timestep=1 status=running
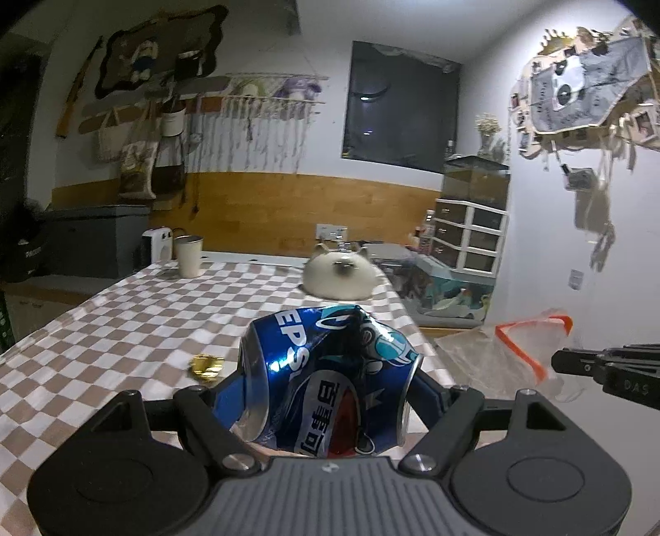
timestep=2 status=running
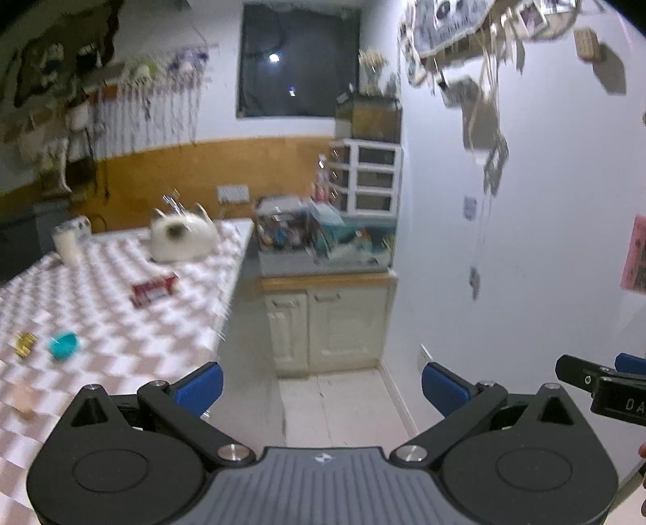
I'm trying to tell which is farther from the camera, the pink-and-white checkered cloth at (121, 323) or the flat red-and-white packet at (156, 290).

the flat red-and-white packet

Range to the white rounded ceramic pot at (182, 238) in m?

around 0.62m

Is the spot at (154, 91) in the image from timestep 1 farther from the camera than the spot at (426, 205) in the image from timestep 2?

yes

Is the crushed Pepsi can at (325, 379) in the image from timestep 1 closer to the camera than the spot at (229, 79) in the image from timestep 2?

yes

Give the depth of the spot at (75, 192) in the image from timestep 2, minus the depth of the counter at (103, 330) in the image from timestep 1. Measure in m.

0.85m

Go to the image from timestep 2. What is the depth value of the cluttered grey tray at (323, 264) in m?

around 1.23m

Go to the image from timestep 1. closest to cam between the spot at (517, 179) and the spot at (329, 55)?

the spot at (517, 179)

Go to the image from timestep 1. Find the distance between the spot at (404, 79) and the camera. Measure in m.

around 1.48m

